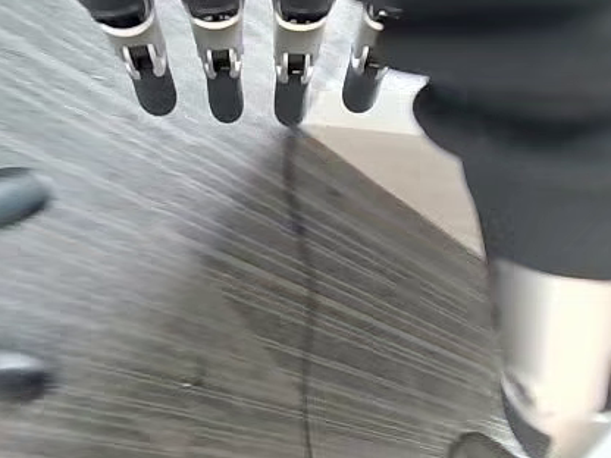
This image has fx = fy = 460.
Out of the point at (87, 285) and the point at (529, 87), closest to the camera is the point at (529, 87).
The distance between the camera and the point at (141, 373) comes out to 743 millimetres.
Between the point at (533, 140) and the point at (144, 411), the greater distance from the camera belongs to the point at (144, 411).
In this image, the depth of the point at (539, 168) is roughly 65 millimetres.
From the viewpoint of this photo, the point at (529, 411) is 118 millimetres away.
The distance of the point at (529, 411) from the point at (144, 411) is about 765 millimetres.
